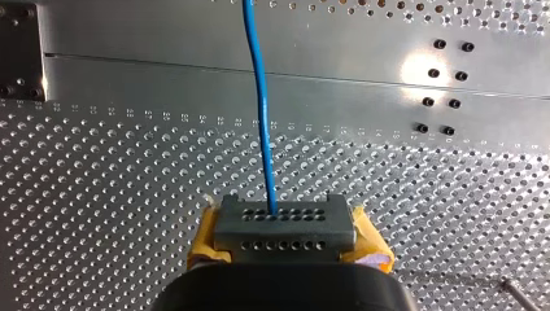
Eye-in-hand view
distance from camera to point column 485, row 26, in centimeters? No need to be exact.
41
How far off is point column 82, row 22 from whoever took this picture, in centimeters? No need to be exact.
41
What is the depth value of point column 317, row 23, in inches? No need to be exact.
16
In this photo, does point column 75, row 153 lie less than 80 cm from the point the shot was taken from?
Yes
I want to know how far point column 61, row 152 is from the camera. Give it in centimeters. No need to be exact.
45
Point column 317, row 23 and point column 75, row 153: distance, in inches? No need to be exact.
12
